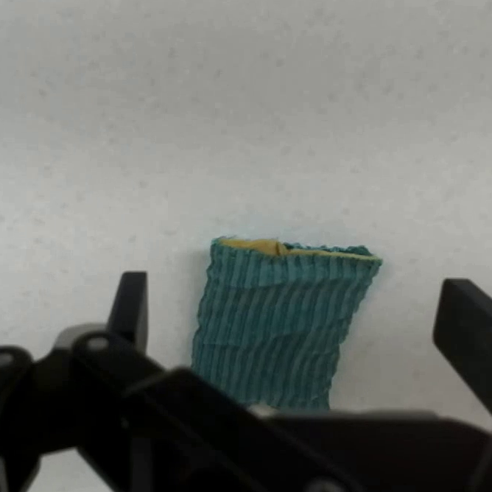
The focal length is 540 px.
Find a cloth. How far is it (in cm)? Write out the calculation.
Position in the image: (277, 320)
Edge pixels: (197, 310), (348, 331)
Apparent size = √((348 − 197)² + (331 − 310)²) = 152 px
True size ≈ 7.8 cm
Distance from the camera = focal length × true size ÷ apparent size = 540 × 7.8 ÷ 152 = 27.7 cm
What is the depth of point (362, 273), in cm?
26.0
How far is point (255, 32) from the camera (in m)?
0.247
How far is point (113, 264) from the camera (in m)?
0.286
